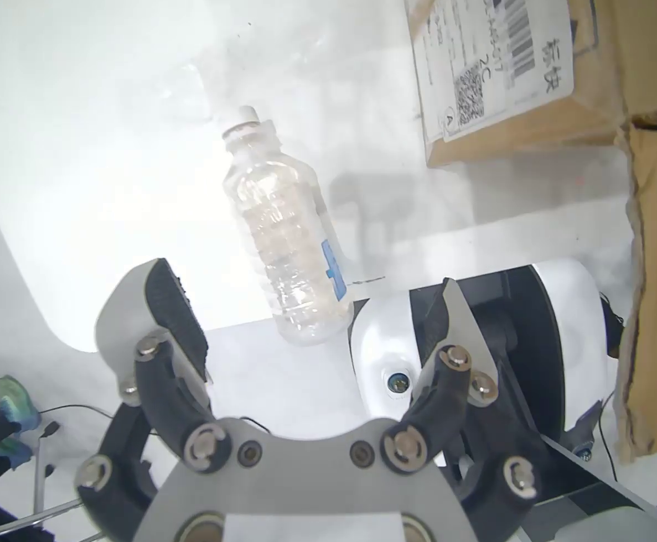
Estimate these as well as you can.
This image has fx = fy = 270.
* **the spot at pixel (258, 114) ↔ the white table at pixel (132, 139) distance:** 0.115 meters
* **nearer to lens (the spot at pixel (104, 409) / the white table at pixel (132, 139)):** the white table at pixel (132, 139)
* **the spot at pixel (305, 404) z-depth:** 1.046 meters
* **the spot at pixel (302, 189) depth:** 0.188 meters
